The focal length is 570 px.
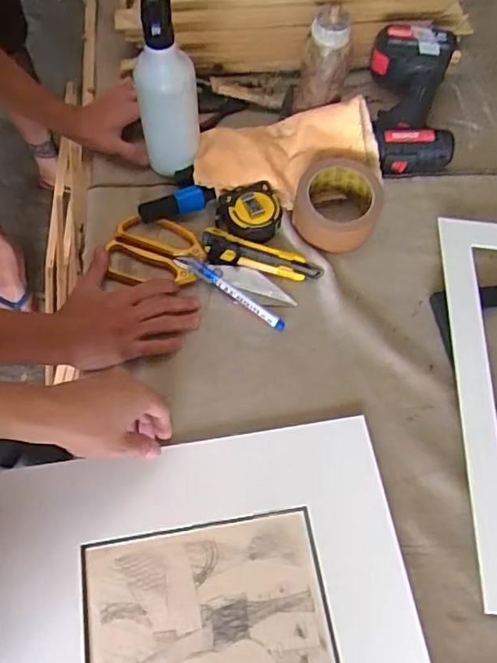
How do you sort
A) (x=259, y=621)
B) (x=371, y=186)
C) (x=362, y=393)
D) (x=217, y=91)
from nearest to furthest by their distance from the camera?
(x=259, y=621) → (x=362, y=393) → (x=371, y=186) → (x=217, y=91)

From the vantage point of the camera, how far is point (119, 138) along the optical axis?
2.383 feet

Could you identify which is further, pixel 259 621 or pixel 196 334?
pixel 196 334

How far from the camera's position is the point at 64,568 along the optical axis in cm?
53.2

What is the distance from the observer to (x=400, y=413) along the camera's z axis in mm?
596

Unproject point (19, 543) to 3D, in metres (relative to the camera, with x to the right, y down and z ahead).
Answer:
(-0.213, 0.197, 0.527)

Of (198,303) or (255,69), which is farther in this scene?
(255,69)

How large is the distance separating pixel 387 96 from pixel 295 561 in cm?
63.8

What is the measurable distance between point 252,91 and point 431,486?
57.0 cm

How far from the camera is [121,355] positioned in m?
0.590

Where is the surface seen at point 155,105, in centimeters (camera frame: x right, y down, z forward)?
(-10.4, -25.2, 64.0)

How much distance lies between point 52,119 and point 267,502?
0.523 m

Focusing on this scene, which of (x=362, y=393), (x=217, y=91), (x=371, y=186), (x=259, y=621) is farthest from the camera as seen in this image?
(x=217, y=91)

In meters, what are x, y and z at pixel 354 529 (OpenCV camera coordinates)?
(0.102, 0.192, 0.546)

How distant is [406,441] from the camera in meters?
0.582

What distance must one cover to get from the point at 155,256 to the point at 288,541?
1.147 feet

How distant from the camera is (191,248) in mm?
671

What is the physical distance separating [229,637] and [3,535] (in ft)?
0.744

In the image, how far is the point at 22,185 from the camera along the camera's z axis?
5.315ft

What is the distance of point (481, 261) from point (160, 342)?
15.47 inches

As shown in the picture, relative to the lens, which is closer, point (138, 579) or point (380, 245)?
point (138, 579)

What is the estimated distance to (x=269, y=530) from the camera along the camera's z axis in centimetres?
52.8

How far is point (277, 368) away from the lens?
616 mm
